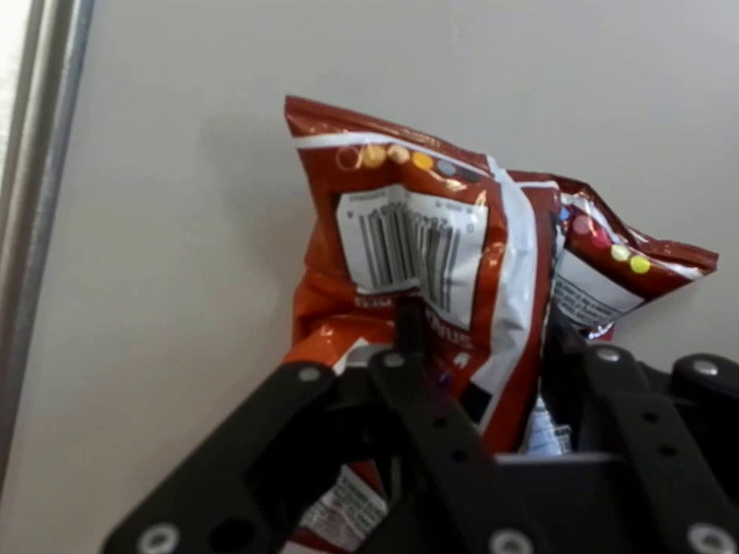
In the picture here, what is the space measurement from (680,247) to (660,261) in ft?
0.04

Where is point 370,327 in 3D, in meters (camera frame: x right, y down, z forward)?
(0.000, 0.014, 0.156)

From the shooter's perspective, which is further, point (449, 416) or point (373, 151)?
point (373, 151)

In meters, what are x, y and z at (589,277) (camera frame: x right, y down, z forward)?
(0.062, 0.000, 0.159)

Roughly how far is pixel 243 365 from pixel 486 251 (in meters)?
0.10

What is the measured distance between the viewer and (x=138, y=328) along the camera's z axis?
18.6cm

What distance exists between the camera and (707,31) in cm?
16.8

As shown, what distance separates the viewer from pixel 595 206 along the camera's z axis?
15.8cm

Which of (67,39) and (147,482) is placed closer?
(67,39)

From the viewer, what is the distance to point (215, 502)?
0.09 meters

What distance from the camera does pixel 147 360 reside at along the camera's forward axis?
0.623 feet

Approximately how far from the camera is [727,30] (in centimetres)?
16.9

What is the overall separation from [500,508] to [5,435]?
189mm

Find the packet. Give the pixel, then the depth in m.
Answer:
(403, 238), 0.143 m

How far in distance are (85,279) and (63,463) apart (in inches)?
2.77

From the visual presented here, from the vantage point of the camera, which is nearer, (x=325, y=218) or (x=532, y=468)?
(x=532, y=468)

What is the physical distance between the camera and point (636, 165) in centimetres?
17.8

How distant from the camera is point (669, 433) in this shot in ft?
0.30
